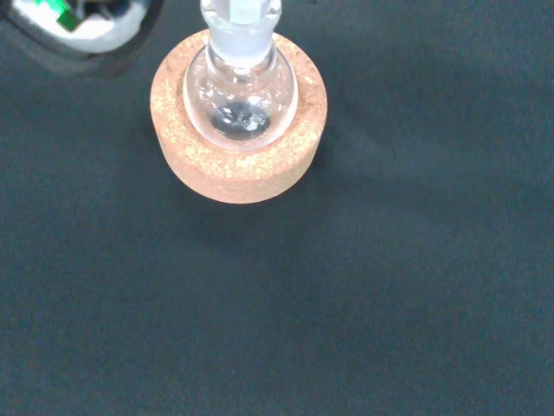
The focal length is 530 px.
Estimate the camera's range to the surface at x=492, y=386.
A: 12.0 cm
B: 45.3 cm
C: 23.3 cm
C

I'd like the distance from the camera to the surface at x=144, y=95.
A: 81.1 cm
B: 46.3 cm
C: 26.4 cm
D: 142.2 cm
C

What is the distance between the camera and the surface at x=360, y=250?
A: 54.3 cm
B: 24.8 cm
B

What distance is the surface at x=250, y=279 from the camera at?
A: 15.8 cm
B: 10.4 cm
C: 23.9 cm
C

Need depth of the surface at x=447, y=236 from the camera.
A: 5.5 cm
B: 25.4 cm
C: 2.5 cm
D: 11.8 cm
B

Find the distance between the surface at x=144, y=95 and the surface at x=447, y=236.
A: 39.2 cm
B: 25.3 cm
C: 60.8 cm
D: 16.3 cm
D

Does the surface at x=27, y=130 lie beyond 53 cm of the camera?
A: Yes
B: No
B

